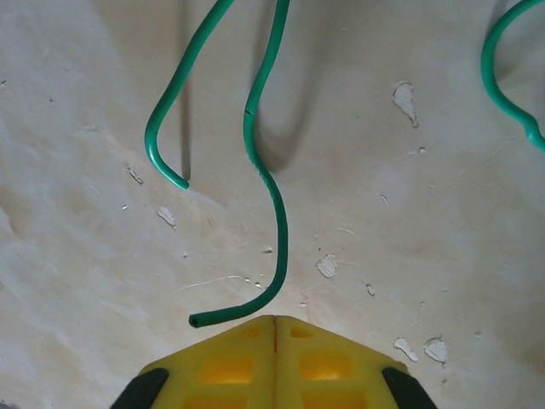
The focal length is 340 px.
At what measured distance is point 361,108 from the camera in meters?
0.094

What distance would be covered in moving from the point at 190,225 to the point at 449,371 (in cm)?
10.0

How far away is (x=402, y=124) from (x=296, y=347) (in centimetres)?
6.6

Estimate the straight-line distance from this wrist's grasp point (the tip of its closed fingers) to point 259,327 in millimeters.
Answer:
13

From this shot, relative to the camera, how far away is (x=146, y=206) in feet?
0.362

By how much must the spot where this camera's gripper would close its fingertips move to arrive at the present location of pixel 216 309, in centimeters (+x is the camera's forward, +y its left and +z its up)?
(2.4, 2.0, 0.0)

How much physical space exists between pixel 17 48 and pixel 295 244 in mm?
105

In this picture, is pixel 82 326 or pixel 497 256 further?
pixel 82 326

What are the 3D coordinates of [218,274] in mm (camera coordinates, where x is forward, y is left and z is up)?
(114, 18, -23)

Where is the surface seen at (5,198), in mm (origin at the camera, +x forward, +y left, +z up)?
(116, 94, 4)

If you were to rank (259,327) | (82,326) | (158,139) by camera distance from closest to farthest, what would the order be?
(259,327) → (158,139) → (82,326)

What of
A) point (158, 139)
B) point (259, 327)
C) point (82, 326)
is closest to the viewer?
point (259, 327)

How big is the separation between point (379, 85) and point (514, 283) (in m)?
0.073

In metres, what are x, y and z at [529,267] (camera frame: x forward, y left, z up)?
(0.100, -0.077, -0.018)

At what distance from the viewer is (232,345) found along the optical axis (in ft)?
0.241

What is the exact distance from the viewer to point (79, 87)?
0.103 metres

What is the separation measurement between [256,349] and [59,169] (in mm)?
89

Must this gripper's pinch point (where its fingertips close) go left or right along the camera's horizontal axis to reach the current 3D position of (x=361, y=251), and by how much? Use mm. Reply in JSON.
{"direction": "right", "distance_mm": 27}

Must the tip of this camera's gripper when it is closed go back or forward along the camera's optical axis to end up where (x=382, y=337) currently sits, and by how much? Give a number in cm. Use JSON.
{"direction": "forward", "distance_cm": 1.9}

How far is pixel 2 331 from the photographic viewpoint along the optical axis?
0.132 meters

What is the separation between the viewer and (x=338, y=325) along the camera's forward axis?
11.3 centimetres

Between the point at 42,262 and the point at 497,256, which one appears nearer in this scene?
the point at 497,256

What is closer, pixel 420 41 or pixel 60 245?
pixel 420 41

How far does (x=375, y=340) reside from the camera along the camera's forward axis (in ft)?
0.370

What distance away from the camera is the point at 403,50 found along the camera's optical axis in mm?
89

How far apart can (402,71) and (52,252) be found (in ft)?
0.426

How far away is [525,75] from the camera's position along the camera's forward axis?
0.087 m
